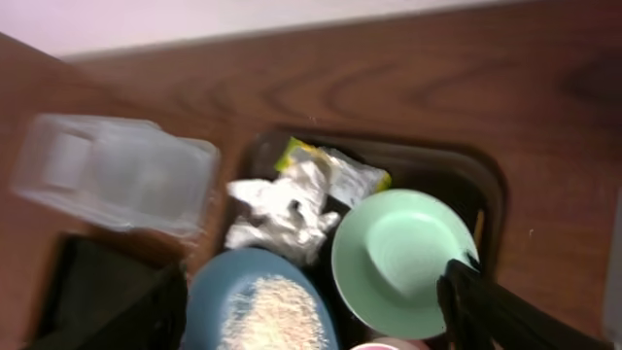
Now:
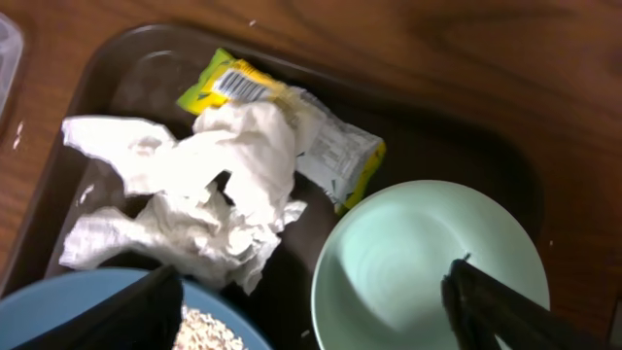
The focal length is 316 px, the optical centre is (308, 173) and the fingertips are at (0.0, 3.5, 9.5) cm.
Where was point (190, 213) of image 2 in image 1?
[281, 224]
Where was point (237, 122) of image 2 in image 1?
[294, 173]
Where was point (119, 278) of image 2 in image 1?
[249, 252]
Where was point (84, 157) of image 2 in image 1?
[237, 200]
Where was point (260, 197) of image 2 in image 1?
[308, 210]
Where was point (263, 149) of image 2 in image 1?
[307, 185]
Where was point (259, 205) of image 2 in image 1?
[309, 215]
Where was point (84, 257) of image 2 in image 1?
[235, 243]
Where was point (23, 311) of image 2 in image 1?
[213, 270]
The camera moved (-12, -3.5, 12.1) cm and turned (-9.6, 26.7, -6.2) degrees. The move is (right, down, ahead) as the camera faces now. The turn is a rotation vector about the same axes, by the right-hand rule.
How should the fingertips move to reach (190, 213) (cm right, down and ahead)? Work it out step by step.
In image 1: (281, 224)
Lens distortion: small
With the camera's turn undone = (281, 224) rotated by (9.6, -26.7, 6.2) degrees = (112, 161)
Shift in x = 112 - 190 = -78 px
Pixels from centre = 112 - 308 = -196 px
Depth = (focal length · move right - pixels from centre · move ahead) / shift = (316 · (-12) - (-196) · 12.1) / (-78) = (-3792 - (-2371.6)) / (-78) = -1420.4 / (-78) = 18.2 cm
Right of the camera = (x - centre x) · depth / focal length = (190 - 308) · 18.2 / 316 = -6.8 cm
Down from the camera = (y - centre y) · depth / focal length = (213 - 173) · 18.2 / 316 = 2.3 cm
From the fingertips = (right, down, depth) - fingertips = (-6.8, 2.3, 18.2) - (0.0, 3.5, 9.5) = (-6.8, -1.2, 8.7) cm
Would closing now pinch that exact spot? no
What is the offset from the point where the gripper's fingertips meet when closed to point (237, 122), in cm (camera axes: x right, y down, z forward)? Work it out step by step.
In image 1: (294, 173)
Lens distortion: small
With the camera's turn undone = (294, 173) rotated by (9.6, -26.7, 6.2) degrees = (133, 104)
Shift in x = 133 - 237 = -104 px
Pixels from centre = 133 - 308 = -175 px
Depth = (focal length · move right - pixels from centre · move ahead) / shift = (316 · (-12) - (-175) · 12.1) / (-104) = (-3792 - (-2117.5)) / (-104) = -1674.5 / (-104) = 16.1 cm
Right of the camera = (x - centre x) · depth / focal length = (237 - 308) · 16.1 / 316 = -3.6 cm
Down from the camera = (y - centre y) · depth / focal length = (122 - 173) · 16.1 / 316 = -2.6 cm
From the fingertips = (right, down, depth) - fingertips = (-3.6, -2.6, 16.1) - (0.0, 3.5, 9.5) = (-3.6, -6.1, 6.6) cm
Would closing now pinch that exact spot? no
